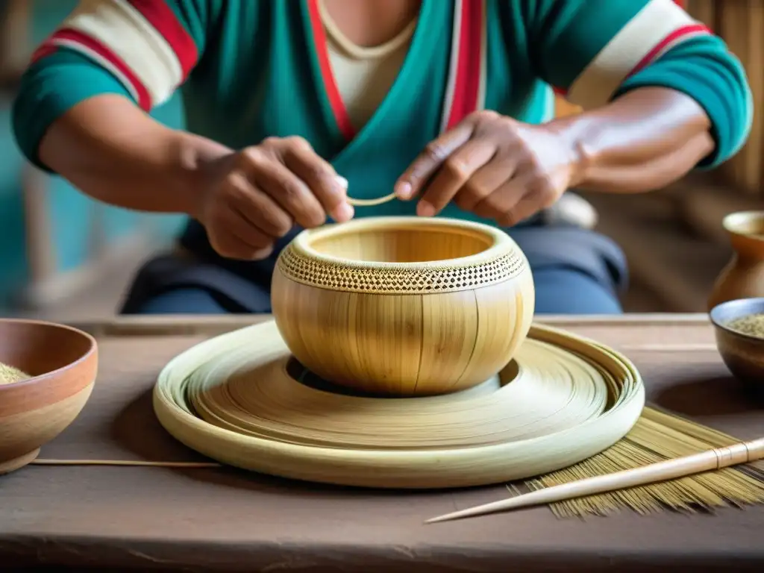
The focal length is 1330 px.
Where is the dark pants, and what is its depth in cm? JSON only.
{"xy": [248, 283], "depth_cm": 142.8}
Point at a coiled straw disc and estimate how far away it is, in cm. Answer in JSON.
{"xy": [398, 433], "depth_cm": 94.1}
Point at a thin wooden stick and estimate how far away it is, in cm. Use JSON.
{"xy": [127, 463], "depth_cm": 93.7}
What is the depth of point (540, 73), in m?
1.510
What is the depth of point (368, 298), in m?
0.952
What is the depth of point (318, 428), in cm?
94.8
